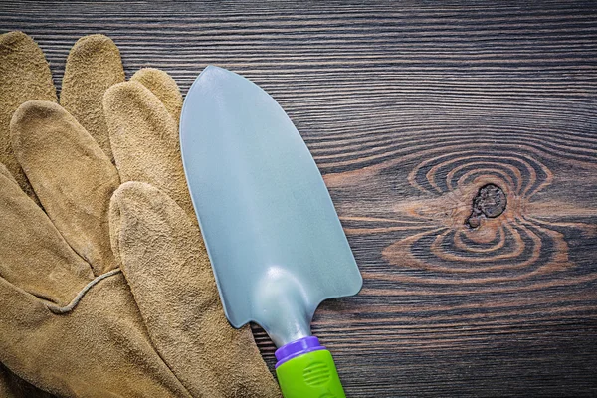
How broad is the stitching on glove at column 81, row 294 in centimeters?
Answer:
~0.4cm.
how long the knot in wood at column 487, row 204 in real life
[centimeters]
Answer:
~2.9cm.
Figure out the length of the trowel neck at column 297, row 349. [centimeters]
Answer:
~2.4cm.
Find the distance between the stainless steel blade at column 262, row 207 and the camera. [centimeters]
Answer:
~36.6cm.
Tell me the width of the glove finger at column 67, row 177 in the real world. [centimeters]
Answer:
~4.5cm.
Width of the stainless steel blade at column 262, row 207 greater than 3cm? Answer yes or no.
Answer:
Yes.
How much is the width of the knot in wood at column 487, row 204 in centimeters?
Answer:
~1.8cm.
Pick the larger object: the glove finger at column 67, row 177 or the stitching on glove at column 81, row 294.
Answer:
The glove finger.
